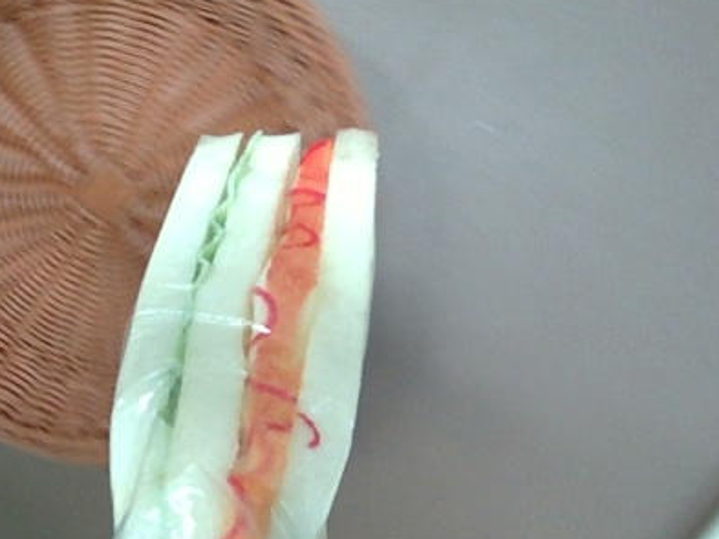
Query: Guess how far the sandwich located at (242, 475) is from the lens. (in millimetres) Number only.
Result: 128
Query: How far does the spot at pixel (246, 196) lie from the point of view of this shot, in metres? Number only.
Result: 0.174
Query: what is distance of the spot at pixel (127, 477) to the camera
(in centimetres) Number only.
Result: 13.1
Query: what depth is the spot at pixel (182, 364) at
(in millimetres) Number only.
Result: 143
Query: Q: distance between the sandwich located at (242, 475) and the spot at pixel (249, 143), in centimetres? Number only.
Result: 9.5
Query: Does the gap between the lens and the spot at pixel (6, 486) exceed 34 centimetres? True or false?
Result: True.
